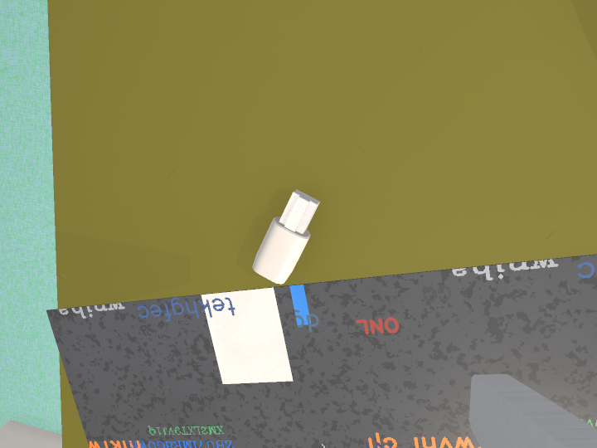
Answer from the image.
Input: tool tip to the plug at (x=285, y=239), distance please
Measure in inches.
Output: 4.4
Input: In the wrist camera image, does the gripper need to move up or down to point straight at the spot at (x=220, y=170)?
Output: up
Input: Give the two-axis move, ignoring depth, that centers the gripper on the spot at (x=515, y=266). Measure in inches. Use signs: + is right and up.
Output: (+4.1, +0.1)
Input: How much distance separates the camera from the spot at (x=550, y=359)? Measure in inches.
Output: 8.0
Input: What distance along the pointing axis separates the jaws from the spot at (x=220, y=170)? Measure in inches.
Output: 5.1
